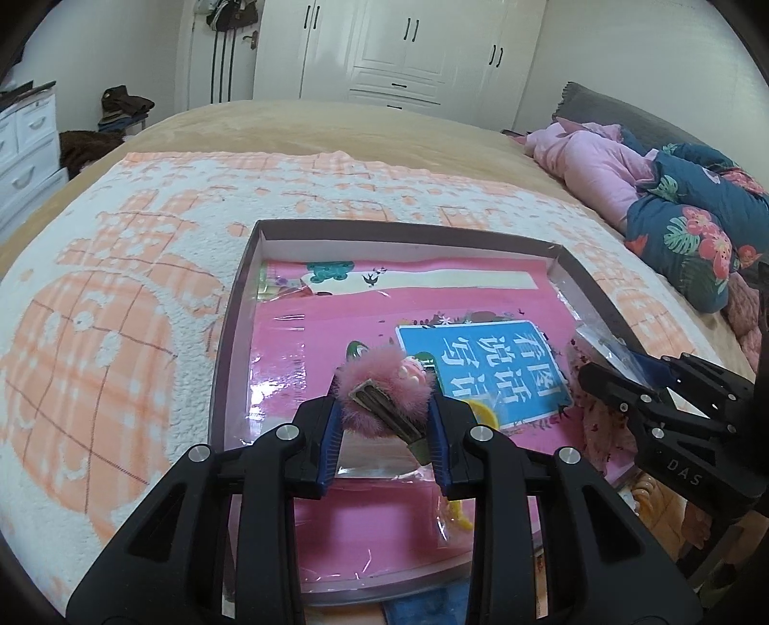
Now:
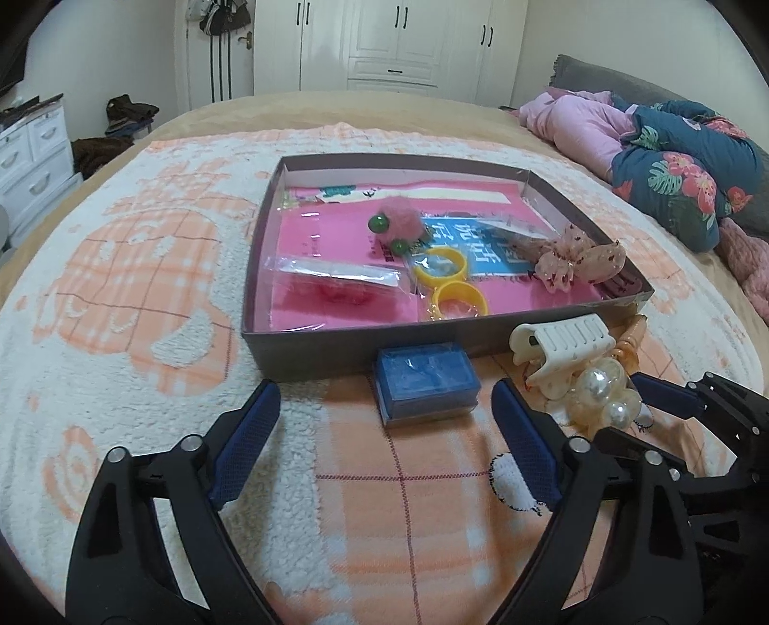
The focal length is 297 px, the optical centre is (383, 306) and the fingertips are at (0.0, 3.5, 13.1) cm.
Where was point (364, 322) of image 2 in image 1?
[362, 510]
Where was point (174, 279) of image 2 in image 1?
[121, 413]
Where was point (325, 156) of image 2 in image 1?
[316, 222]
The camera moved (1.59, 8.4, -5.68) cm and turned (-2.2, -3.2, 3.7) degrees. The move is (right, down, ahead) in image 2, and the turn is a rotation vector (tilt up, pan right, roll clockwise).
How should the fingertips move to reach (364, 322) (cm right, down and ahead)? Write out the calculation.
Match in image 1: (362, 510)
Lens distortion: too large to triangulate
Depth ≈ 17.1 cm
Right of the camera = (x - centre x) × depth / focal length = (364 - 383) × 17.1 / 297 = -1.1 cm
Down from the camera = (y - centre y) × depth / focal length = (322 - 306) × 17.1 / 297 = 0.9 cm
From the fingertips = (right, down, depth) - fingertips = (-1.1, 0.9, 17.1) - (0.0, 3.5, 13.1) = (-1.1, -2.6, 4.0) cm
Between the fingers? no
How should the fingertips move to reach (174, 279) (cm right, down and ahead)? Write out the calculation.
Match in image 1: (121, 413)
Lens distortion: too large to triangulate
Depth ≈ 17.5 cm
Right of the camera ≈ -15.1 cm
Down from the camera ≈ -1.9 cm
From the fingertips = (right, down, depth) - fingertips = (-15.1, -1.9, 17.5) - (0.0, 3.5, 13.1) = (-15.1, -5.4, 4.4) cm
Between the fingers? no
